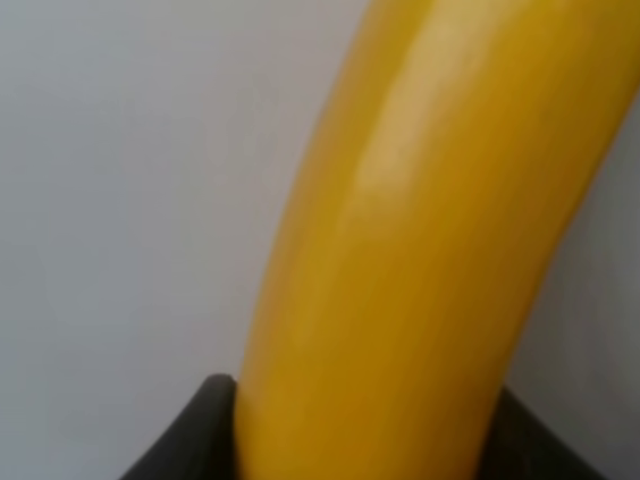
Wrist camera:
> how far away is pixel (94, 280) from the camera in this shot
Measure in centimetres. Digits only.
16.3
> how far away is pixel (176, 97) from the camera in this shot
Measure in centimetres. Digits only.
15.1
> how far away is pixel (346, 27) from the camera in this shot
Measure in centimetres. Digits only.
14.8
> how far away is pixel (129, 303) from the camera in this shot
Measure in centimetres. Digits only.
16.6
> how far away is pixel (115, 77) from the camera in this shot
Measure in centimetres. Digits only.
14.9
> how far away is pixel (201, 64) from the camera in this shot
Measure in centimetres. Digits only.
14.9
